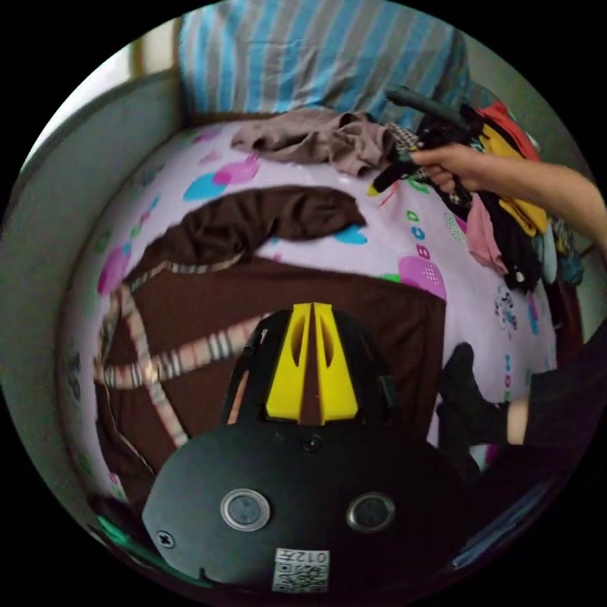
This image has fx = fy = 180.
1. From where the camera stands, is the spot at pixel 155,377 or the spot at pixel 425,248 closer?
spot at pixel 155,377
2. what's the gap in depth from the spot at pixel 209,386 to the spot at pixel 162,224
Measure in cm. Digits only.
7.4
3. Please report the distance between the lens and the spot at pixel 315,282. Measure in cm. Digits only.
31.8
